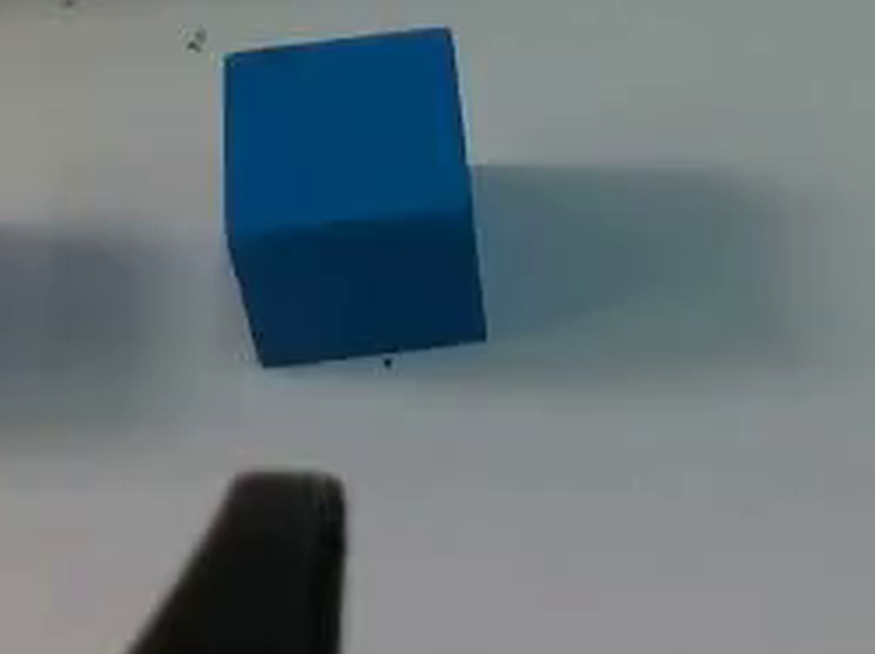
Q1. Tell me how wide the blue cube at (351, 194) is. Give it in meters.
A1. 0.050 metres

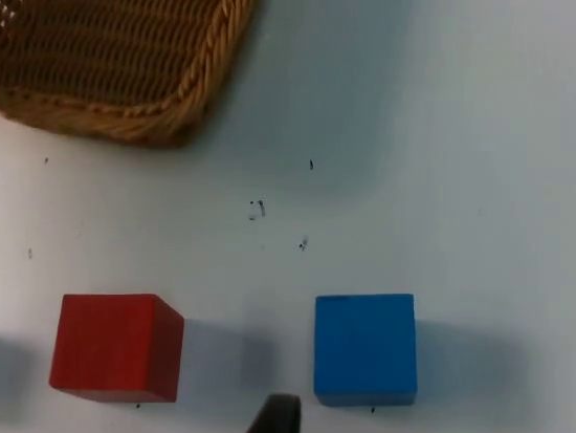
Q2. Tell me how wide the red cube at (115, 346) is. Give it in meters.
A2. 0.068 metres

